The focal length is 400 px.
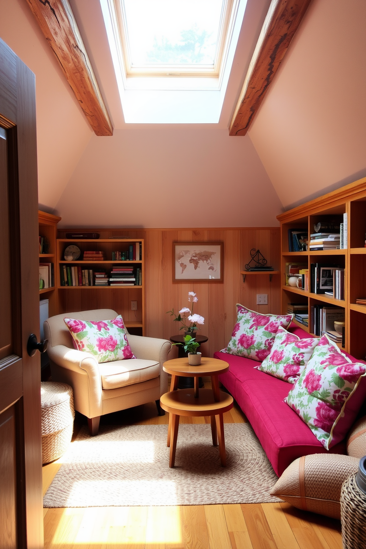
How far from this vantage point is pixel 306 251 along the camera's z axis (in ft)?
11.6

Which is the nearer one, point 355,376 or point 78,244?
point 355,376

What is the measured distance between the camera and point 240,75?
104 inches

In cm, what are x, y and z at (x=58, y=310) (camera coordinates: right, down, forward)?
(-133, 38, 428)

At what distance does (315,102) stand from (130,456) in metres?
2.59

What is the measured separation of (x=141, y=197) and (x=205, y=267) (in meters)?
1.05

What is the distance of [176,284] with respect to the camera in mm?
4535

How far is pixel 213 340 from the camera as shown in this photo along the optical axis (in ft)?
15.0

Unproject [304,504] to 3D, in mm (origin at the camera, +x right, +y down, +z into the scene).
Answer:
(617, 1168, 2035)

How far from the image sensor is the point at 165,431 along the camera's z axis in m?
3.17

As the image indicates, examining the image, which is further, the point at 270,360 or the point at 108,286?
the point at 108,286

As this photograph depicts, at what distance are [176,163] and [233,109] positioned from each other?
0.84 metres

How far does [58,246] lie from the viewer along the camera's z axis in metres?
4.25

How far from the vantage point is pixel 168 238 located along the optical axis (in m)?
4.51

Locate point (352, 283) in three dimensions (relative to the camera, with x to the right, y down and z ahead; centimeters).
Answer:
(112, 6, 264)

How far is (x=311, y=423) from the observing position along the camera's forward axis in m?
2.29

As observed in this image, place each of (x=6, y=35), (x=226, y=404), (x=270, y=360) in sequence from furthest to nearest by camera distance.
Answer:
(x=270, y=360)
(x=226, y=404)
(x=6, y=35)

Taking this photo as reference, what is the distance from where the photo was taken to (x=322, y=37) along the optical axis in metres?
1.95

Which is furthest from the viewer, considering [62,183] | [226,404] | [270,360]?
[62,183]

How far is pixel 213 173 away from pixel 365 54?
2235 mm

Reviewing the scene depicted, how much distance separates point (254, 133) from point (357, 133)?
4.56 feet

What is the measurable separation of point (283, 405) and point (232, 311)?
1998mm

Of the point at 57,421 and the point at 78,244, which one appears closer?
the point at 57,421
